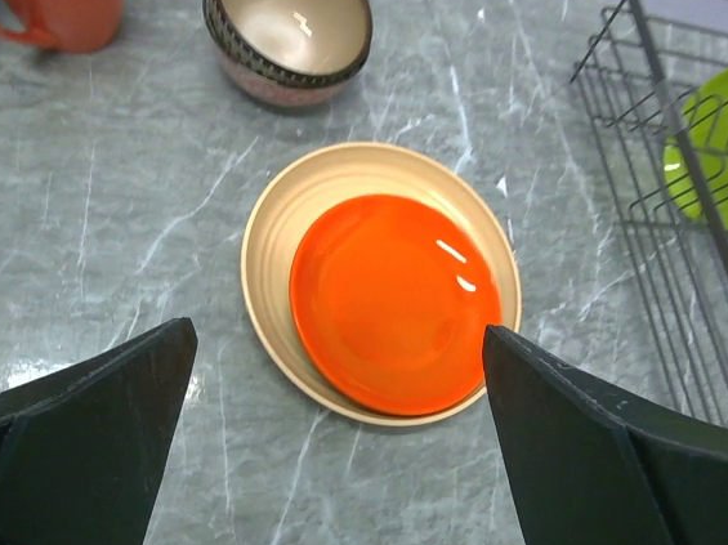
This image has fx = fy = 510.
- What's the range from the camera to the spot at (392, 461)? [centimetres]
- approximately 32.3 centimetres
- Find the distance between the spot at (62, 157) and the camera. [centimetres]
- approximately 31.9 centimetres
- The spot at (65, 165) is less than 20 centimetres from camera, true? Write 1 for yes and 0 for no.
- 0
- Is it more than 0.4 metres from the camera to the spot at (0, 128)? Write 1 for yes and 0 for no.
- 0
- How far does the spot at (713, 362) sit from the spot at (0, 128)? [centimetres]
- approximately 58.2 centimetres
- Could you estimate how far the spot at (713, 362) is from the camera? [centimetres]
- approximately 44.6 centimetres
